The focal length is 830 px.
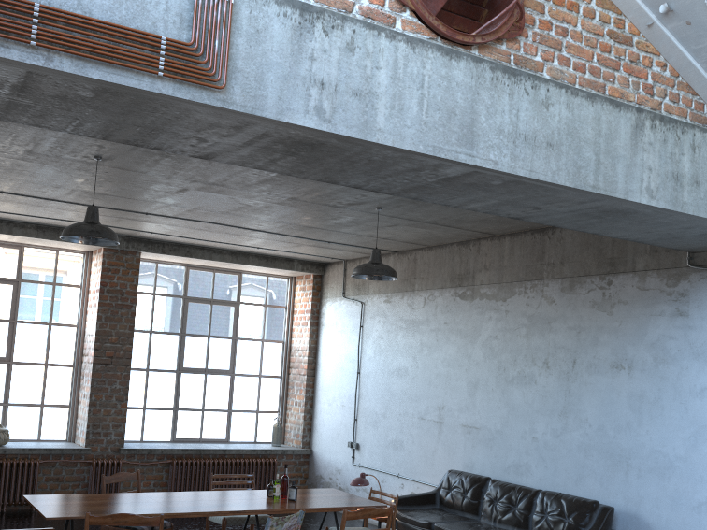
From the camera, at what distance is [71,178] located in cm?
835

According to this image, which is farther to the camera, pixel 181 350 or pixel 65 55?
pixel 181 350

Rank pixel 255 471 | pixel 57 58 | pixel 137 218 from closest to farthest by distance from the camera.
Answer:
pixel 57 58, pixel 137 218, pixel 255 471

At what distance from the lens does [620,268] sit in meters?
8.33

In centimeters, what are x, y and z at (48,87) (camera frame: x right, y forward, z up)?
(-147, 403, 85)

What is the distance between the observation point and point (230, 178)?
7.89 metres

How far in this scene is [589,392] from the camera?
848 cm

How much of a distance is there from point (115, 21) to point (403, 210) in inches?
209

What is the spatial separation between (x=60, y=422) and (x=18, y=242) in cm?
273

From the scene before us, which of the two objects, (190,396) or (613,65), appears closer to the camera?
(613,65)

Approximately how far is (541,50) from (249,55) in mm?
2157

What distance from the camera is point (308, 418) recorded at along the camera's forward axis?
44.4 feet

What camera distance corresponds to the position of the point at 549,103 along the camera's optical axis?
5309mm

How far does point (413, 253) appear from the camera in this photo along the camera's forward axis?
11577 mm

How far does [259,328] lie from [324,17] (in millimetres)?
9977

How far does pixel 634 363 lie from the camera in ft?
26.3

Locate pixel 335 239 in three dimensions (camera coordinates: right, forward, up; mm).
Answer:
(-246, 11234, 340)

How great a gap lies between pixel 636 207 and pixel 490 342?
4.31 m

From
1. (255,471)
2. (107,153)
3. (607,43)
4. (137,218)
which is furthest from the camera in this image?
(255,471)

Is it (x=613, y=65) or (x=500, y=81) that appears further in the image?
(x=613, y=65)

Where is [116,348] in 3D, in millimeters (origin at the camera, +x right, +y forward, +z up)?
(-3444, 12062, -1211)

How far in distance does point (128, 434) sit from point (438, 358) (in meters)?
5.21

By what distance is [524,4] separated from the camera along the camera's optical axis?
5402mm
